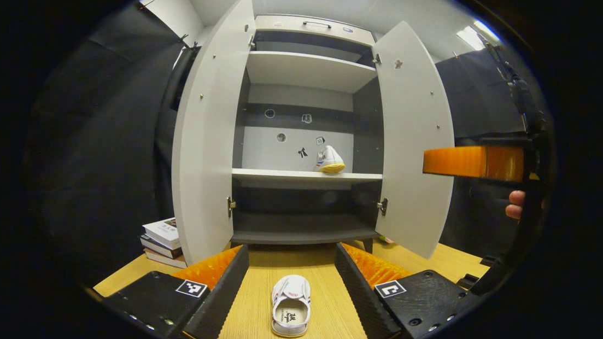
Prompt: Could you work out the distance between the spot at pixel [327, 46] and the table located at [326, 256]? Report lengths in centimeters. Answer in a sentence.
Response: I'd say 93.7 cm.

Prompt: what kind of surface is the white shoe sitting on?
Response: it's on a light yellow wood-look surface.

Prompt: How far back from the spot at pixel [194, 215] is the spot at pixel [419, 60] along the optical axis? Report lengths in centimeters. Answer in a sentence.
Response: It's 7.4 cm farther away.

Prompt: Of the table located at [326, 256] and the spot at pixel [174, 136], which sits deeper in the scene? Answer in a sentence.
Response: The table located at [326, 256] is more distant.

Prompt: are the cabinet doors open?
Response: yes, they're open

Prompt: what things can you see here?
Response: there's an open cabinet, a white shoe, a small white and yellow item on a shelf, a stack of books, and gripper parts with orange pieces.

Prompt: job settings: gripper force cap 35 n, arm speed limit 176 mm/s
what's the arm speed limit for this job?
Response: the arm speed limit is 176 mm/s.

